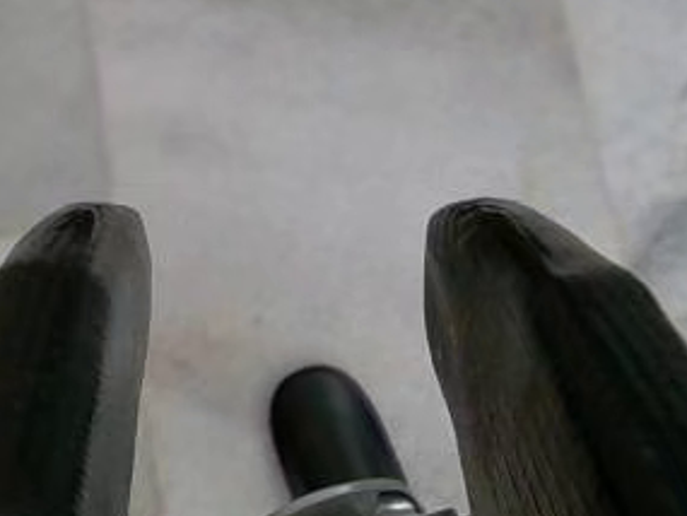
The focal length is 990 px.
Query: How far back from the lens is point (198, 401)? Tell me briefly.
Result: Along the camera's viewing axis, point (198, 401) is 25.7 in out.
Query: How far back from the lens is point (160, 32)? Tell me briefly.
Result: Along the camera's viewing axis, point (160, 32) is 26.4 in out.
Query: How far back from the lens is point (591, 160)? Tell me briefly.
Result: Along the camera's viewing axis, point (591, 160) is 26.2 in out.
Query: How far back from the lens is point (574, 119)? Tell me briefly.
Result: Along the camera's viewing axis, point (574, 119) is 26.3 in out.
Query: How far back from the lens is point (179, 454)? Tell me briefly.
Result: Along the camera's viewing axis, point (179, 454) is 25.7 in out.
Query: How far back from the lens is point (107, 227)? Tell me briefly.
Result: Along the camera's viewing axis, point (107, 227) is 3.3 in out.
